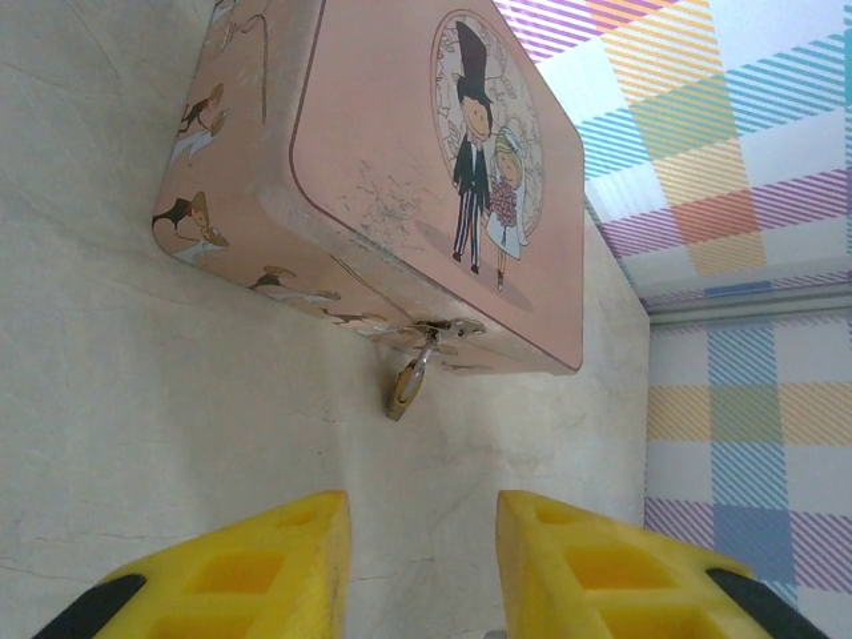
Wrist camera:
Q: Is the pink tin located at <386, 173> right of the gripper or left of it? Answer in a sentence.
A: The side of the gripper that the pink tin located at <386, 173> is on is the left.
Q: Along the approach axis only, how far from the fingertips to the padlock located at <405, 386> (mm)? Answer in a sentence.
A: The forward offset of the padlock located at <405, 386> from the gripper's fingertips along the tool axis is 176 mm.
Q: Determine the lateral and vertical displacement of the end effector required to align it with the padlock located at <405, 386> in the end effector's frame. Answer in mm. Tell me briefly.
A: Go 8 mm to the left and 87 mm down.
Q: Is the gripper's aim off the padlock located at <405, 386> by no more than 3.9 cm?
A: Nope
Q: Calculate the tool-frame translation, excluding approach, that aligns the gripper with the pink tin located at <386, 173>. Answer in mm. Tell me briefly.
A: You'd move 12 mm to the left and 37 mm up.
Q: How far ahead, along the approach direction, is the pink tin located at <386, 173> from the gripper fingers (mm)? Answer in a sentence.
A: The forward distance from the fingertips along the tool axis to the pink tin located at <386, 173> is 130 mm.
